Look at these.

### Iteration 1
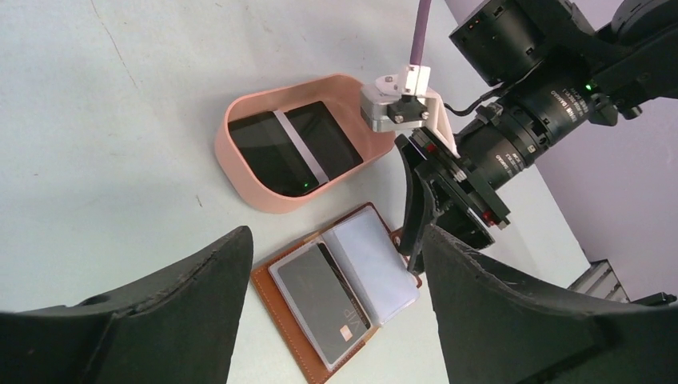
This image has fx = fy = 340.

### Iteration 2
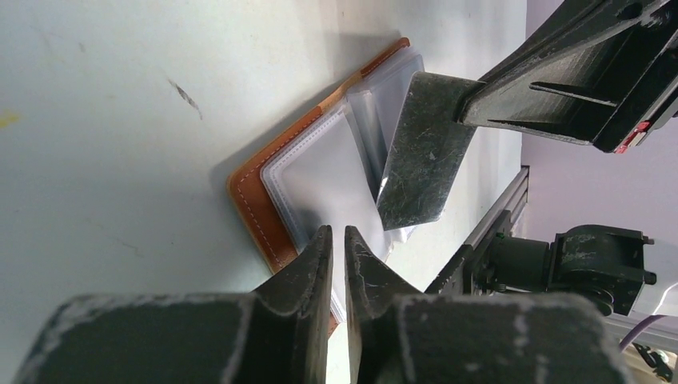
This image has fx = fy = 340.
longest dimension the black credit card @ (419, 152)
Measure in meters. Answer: Around 0.083 m.
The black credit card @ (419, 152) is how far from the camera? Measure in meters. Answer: Around 0.177 m.
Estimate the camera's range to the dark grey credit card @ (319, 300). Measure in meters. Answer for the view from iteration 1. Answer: Around 0.282 m.
